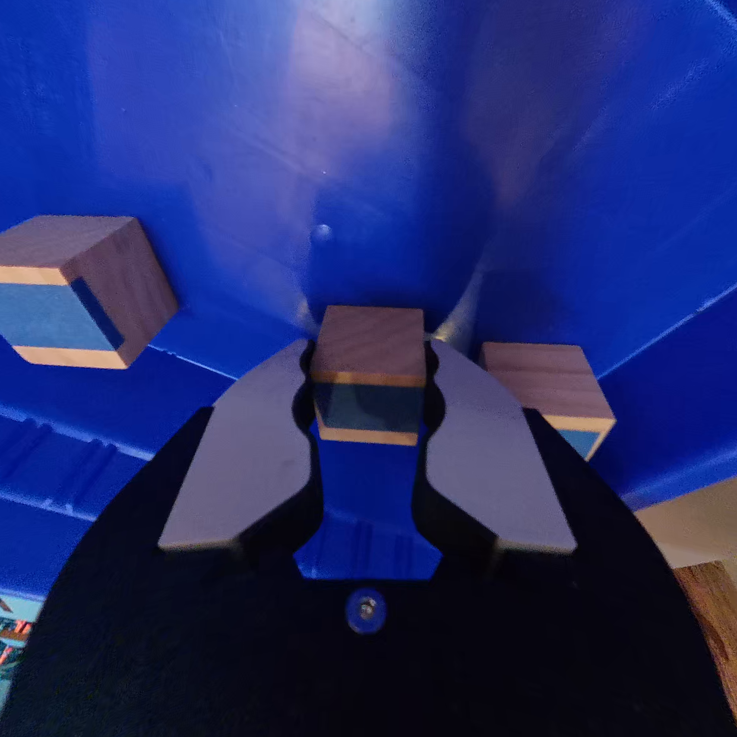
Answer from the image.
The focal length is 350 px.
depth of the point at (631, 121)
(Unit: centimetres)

It's about 9.2 cm away.

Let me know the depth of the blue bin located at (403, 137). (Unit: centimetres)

About 10.0 cm from the camera.

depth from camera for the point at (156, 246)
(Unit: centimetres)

It's 13.3 cm away.

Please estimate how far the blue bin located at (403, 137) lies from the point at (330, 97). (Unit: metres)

Best guess: 0.022 m.

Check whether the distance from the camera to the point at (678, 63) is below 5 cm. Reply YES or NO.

NO

